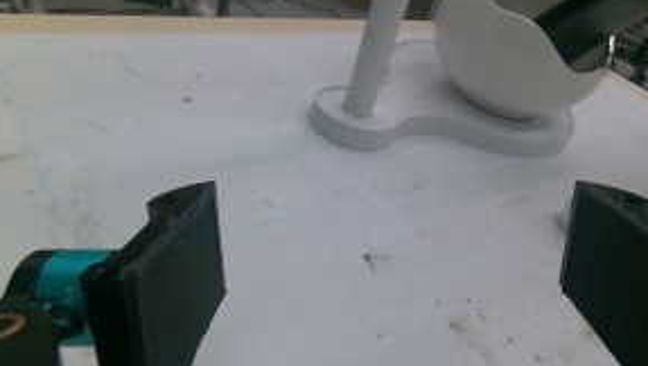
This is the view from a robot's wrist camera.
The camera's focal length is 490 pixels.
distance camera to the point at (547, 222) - 298 mm
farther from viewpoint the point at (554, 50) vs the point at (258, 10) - the point at (258, 10)
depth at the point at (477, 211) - 290 mm
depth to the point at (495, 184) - 318 mm
